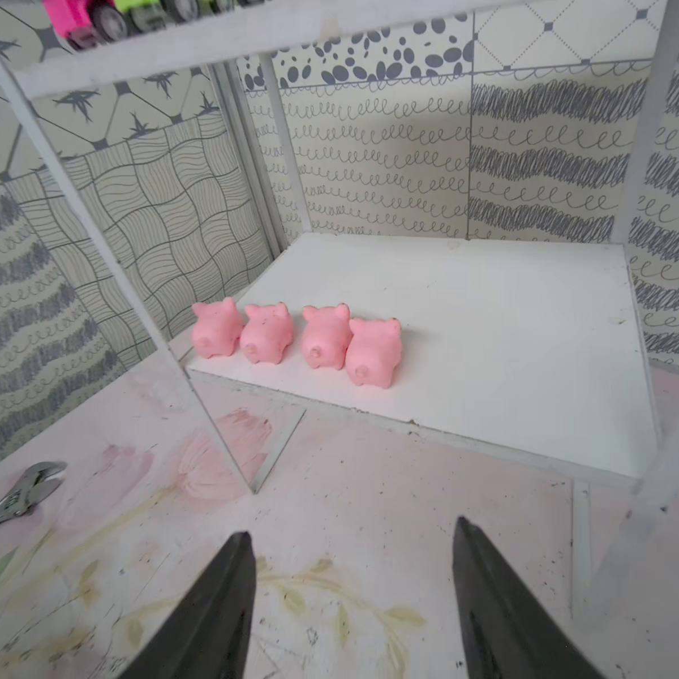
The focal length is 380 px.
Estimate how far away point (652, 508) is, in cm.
16.4
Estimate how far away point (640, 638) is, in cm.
24.9
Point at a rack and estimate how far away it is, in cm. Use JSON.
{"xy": [562, 413], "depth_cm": 19.2}
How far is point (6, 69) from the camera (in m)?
0.17
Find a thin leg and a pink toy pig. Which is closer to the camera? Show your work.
Thin leg: pixel (580, 564), depth ~ 28.4 cm
Pink toy pig: pixel (373, 357), depth ~ 21.3 cm
Depths: 21.3 < 28.4
Closer to the camera: pink toy pig
